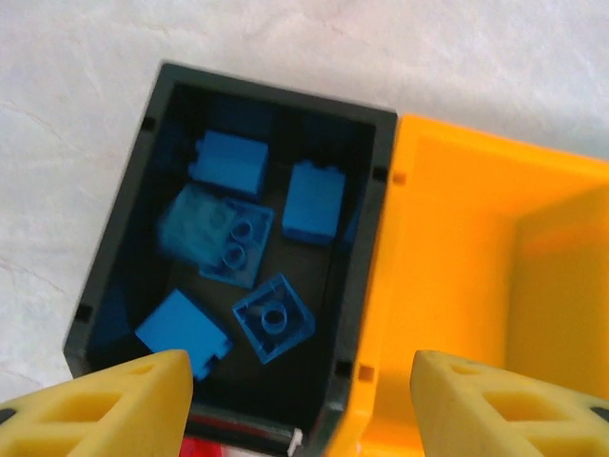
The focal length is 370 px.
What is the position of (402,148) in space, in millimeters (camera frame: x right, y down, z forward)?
(49, -39, 179)

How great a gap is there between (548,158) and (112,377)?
0.675ft

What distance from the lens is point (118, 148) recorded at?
254 mm

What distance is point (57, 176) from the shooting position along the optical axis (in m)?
0.25

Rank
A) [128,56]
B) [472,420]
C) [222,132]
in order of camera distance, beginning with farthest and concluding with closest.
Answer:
[128,56]
[222,132]
[472,420]

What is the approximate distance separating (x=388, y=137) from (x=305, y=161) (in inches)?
2.37

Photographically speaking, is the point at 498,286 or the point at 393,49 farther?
the point at 393,49

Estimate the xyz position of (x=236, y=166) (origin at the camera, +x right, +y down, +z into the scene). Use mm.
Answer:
(-37, -37, 219)

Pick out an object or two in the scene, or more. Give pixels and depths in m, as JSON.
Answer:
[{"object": "black bin", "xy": [366, 190], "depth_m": 0.174}]

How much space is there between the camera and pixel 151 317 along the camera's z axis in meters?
0.20

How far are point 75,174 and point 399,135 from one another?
21.0cm

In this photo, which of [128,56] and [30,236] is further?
[128,56]

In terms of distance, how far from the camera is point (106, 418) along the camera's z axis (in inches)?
2.38

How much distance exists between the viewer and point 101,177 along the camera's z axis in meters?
0.25

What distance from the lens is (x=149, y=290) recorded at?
0.683 feet

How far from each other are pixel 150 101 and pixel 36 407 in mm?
148

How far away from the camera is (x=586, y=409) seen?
0.204ft

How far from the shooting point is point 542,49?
28.9cm
